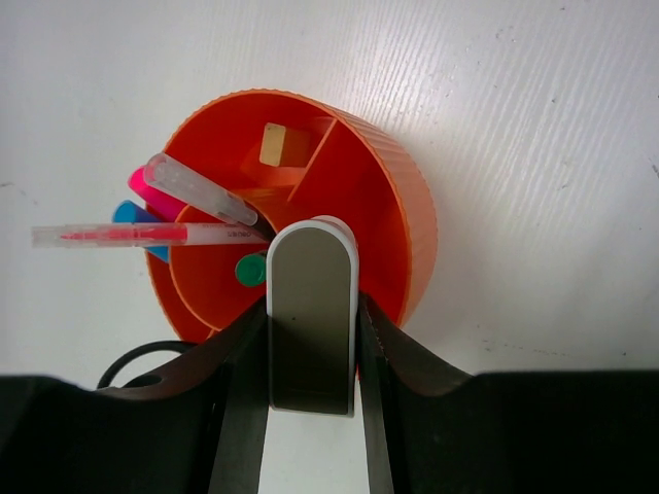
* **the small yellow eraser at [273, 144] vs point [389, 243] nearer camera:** The small yellow eraser at [273, 144]
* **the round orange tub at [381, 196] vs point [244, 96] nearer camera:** Point [244, 96]
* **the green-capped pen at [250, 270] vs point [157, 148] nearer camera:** The green-capped pen at [250, 270]
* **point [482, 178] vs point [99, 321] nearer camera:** Point [482, 178]
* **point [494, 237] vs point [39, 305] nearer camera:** Point [494, 237]
